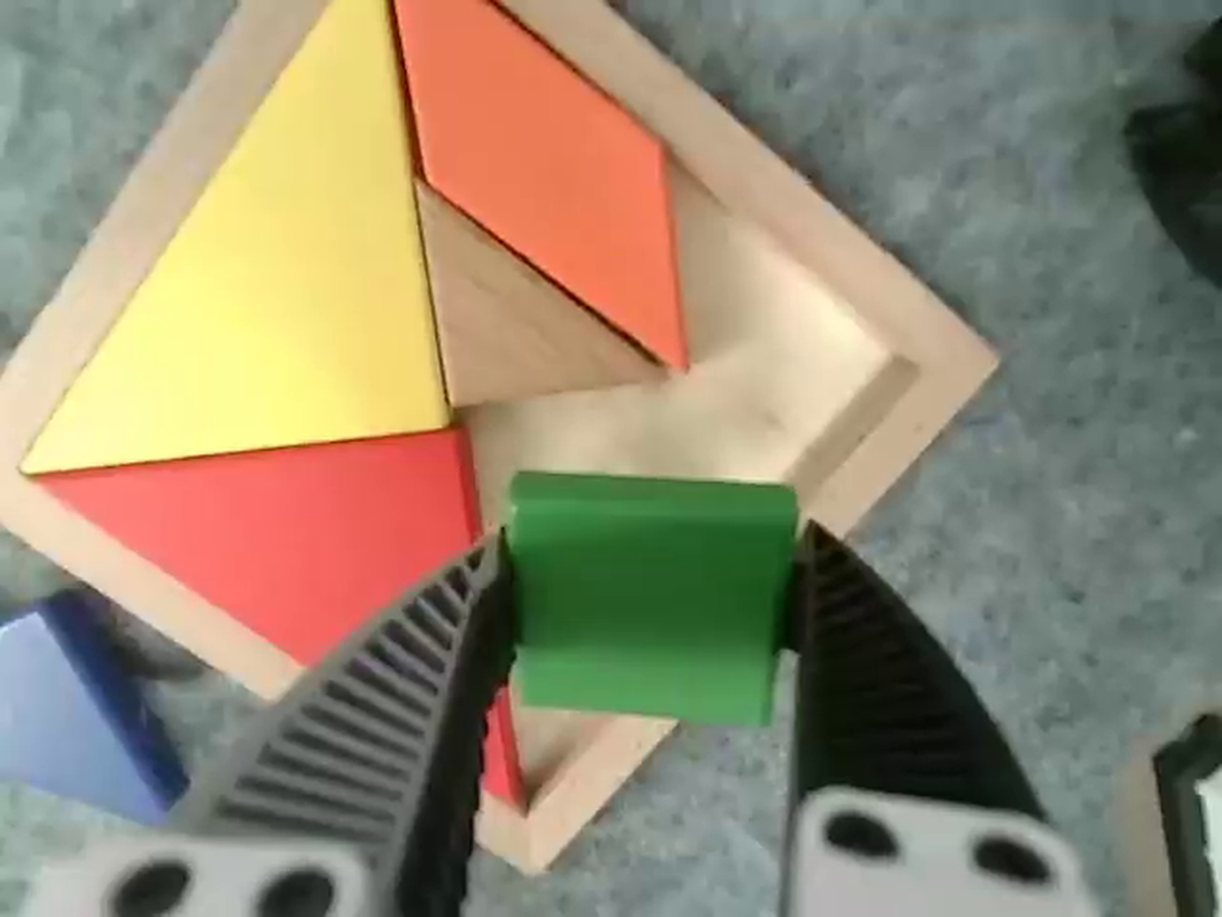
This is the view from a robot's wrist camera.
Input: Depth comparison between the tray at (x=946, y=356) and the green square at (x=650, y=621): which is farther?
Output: The tray lies farther out.
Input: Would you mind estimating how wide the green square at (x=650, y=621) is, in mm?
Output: I'd say 34 mm.
